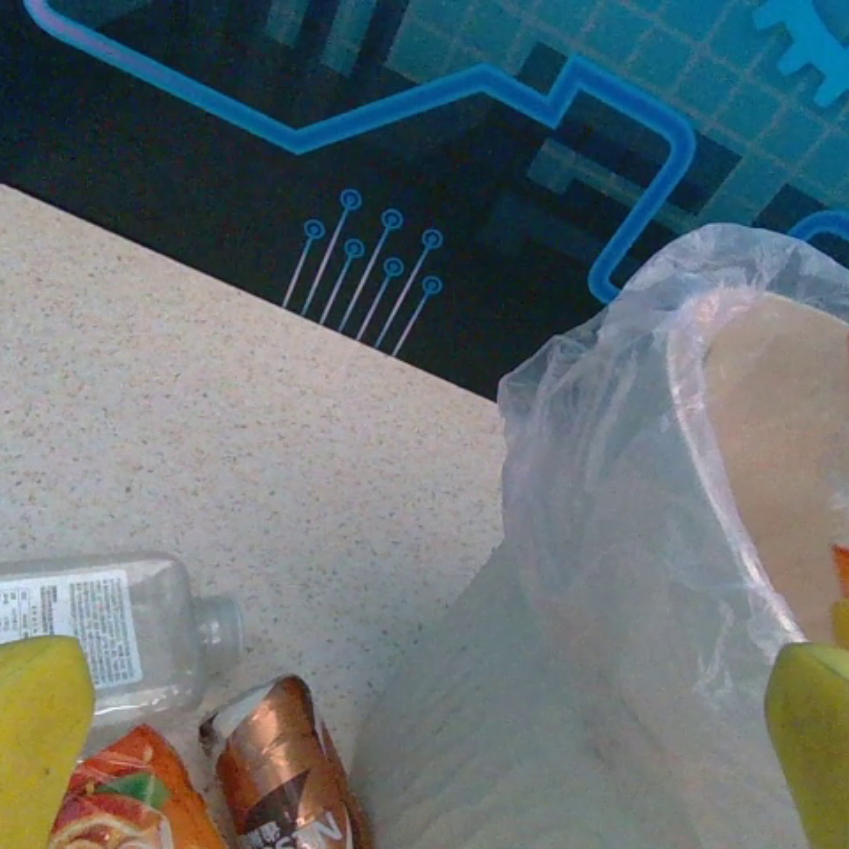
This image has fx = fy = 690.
Were the copper-labelled bottle at (280, 770) dragged directly toward the gripper, would it drift right or left in this view? right
With the gripper at the image centre, which of its sides is less likely to bump the copper-labelled bottle at (280, 770), right or left? right
